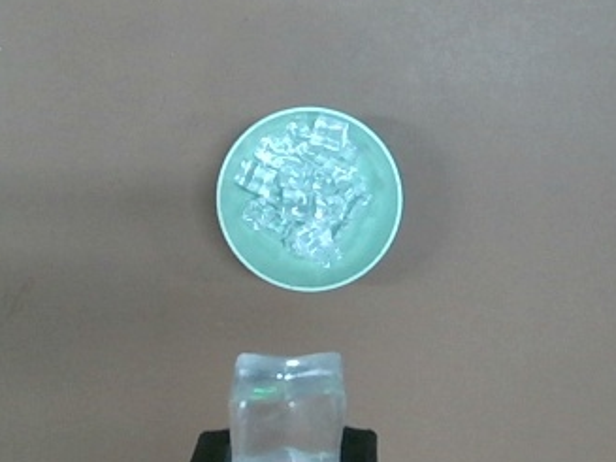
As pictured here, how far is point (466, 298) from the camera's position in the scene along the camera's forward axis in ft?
1.925

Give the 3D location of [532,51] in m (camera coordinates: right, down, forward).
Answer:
(0.173, -0.138, 0.550)

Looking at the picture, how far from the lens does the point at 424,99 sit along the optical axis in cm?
56.1

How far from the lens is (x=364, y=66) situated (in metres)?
0.560

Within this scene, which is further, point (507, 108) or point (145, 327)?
point (145, 327)

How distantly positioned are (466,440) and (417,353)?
0.086 meters

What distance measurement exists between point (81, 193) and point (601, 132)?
1.360 feet

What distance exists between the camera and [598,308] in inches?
22.91

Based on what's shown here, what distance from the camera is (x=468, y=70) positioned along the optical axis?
55.5 cm

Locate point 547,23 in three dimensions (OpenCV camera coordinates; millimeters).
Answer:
(184, -159, 546)

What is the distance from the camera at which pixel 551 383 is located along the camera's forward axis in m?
0.595

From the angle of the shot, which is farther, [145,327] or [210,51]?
[145,327]

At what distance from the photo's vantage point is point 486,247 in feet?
1.898

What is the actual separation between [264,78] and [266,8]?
5.3cm

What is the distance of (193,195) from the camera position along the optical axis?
1.920ft

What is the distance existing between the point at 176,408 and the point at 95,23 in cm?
31.8

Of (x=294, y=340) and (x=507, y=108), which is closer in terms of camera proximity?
(x=507, y=108)

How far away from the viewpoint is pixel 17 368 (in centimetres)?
62.0

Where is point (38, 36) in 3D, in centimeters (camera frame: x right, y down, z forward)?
(-21.0, -15.2, 57.1)

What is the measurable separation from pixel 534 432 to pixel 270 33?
38.9 cm

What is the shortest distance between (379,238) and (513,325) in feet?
0.464
